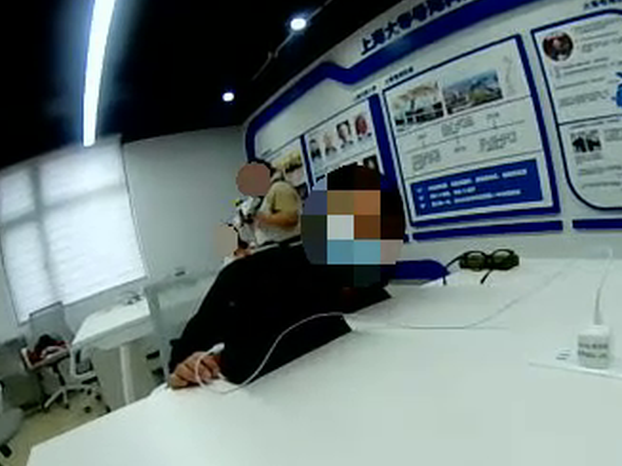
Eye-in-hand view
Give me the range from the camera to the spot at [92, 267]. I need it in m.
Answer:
4.06 m.
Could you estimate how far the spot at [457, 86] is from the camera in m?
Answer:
2.35 m.
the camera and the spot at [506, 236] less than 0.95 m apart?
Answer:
No.
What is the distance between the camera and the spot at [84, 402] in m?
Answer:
3.20 m.
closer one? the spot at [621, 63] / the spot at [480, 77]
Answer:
The spot at [621, 63].
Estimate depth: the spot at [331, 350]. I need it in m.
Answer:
0.59 m.
